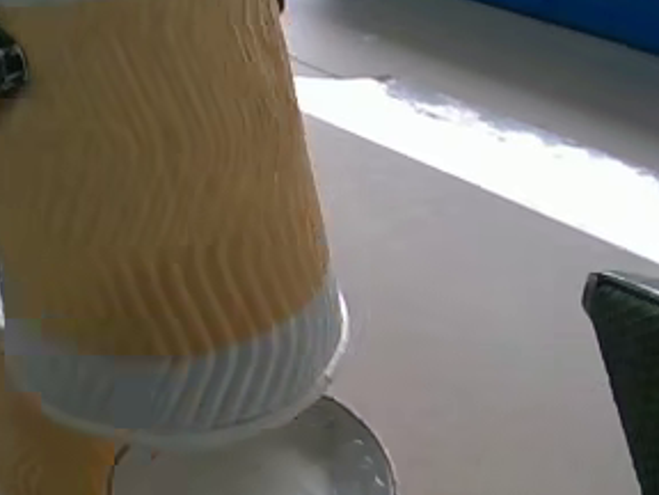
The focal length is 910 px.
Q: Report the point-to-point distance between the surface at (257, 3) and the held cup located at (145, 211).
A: 4.0 cm.
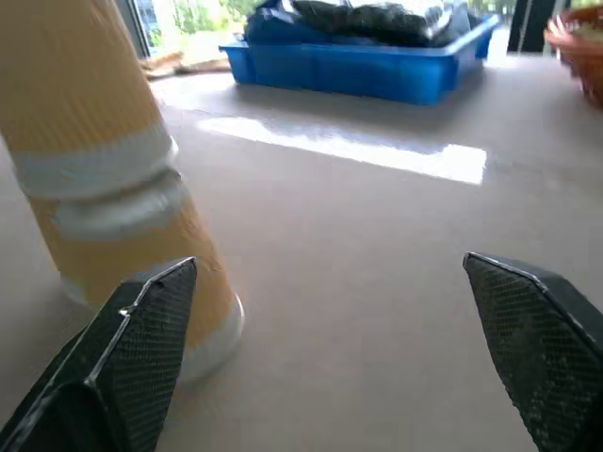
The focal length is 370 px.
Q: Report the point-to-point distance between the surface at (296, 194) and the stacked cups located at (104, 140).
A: 19.1 cm.
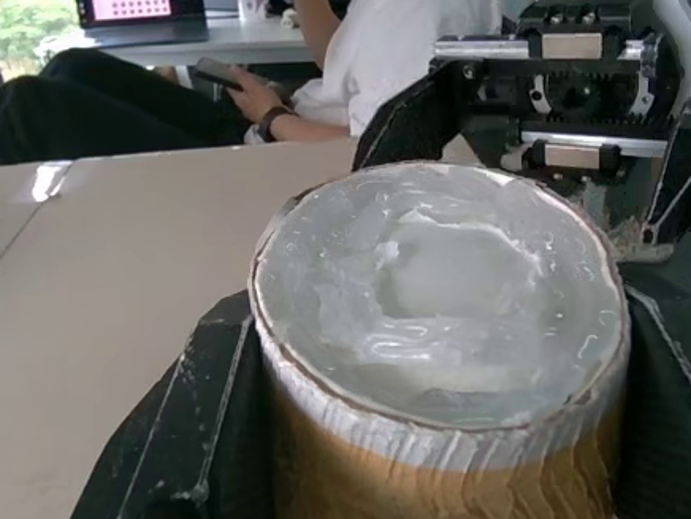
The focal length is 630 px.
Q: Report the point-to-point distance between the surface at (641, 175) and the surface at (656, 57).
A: 3.2 cm.
